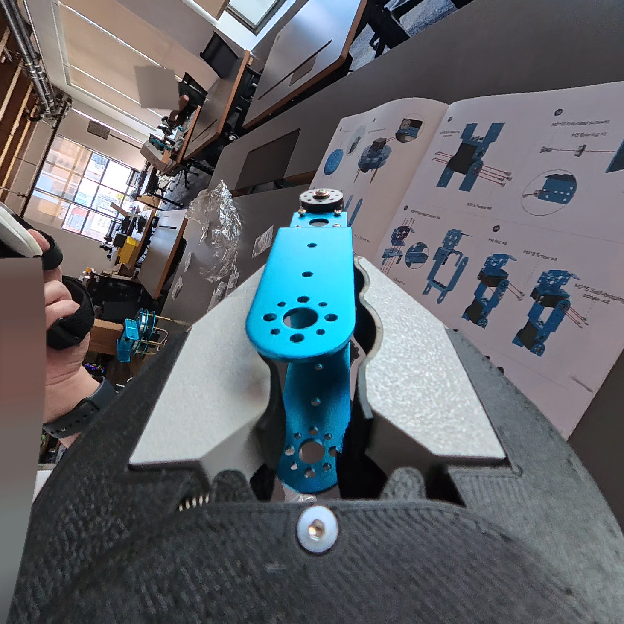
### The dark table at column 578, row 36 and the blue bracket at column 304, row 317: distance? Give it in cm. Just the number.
30.8

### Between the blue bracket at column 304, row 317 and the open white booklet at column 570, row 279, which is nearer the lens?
blue bracket

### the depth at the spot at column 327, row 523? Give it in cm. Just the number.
5.4

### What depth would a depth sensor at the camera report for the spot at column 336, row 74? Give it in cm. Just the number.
164.0

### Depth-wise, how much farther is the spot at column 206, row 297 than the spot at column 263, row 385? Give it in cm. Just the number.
65.9

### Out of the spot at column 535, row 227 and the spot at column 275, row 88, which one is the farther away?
spot at column 275, row 88

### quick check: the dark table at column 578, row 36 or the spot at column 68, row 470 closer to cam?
spot at column 68, row 470

